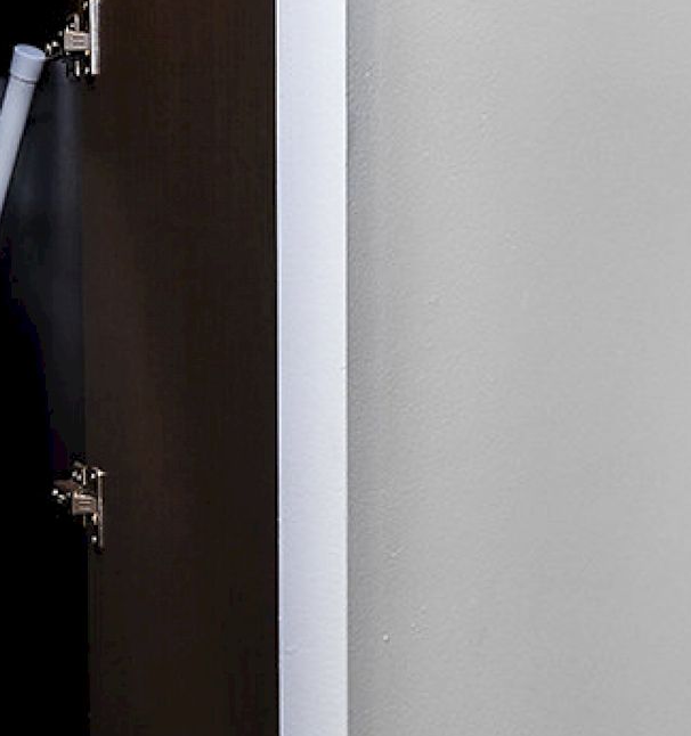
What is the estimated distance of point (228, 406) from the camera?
1.02m

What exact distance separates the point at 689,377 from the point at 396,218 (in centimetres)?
25

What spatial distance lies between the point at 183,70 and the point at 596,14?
0.43 m

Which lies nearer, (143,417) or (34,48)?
(143,417)

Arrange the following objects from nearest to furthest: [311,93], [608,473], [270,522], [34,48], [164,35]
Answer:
[311,93]
[608,473]
[270,522]
[164,35]
[34,48]

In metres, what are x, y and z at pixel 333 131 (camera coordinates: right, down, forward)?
(0.00, -0.10, 0.64)

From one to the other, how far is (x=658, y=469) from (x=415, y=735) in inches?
8.7

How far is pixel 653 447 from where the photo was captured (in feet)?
2.66

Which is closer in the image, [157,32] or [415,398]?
[415,398]

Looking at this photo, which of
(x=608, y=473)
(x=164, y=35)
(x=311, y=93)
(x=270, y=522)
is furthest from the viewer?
(x=164, y=35)

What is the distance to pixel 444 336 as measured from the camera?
2.26 feet

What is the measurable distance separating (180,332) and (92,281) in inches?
11.6

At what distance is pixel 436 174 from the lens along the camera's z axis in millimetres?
681

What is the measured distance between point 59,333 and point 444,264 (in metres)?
0.91

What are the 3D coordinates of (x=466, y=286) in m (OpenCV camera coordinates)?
(0.06, -0.04, 0.70)

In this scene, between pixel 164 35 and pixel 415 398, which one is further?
pixel 164 35

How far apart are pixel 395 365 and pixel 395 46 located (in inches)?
5.6

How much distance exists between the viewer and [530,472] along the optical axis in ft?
2.42

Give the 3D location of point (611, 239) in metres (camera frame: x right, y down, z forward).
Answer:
(0.14, -0.07, 0.77)

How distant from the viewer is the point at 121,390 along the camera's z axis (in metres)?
1.29

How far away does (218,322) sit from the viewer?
104 centimetres

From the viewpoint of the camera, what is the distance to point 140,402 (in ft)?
4.03

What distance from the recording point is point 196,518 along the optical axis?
1098 mm
